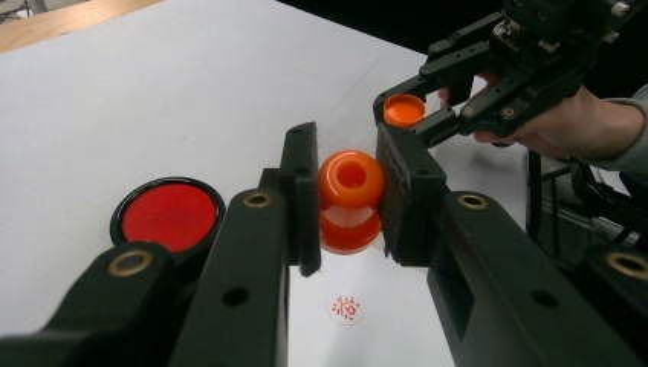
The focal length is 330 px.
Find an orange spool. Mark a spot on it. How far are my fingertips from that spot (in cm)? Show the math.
Where the fingertips would meet: at (338, 169), depth ≈ 10.8 cm
Orange spool: at (352, 179), depth ≈ 10.3 cm
Ahead = object depth - fingertip depth = 10.3 - 10.8 = -0.5 cm
Right of the fingertips ≈ 0.4 cm
Down from the fingertips ≈ 0.3 cm
Straight-line distance = √(ahead² + right² + down²) = √((-0.5)² + 0.4² + 0.3²) = 0.7 cm
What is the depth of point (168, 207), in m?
0.216
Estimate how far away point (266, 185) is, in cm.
8.8
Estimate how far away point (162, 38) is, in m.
0.378
